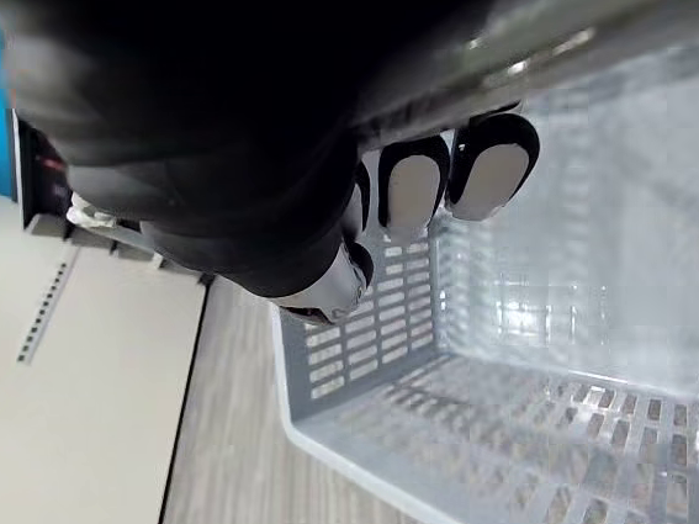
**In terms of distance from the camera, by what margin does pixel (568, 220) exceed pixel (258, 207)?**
21.4 centimeters

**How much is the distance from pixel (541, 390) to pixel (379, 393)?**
12.2 centimeters

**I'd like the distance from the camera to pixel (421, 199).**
10.5 centimeters

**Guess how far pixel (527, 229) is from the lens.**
29.5 centimeters

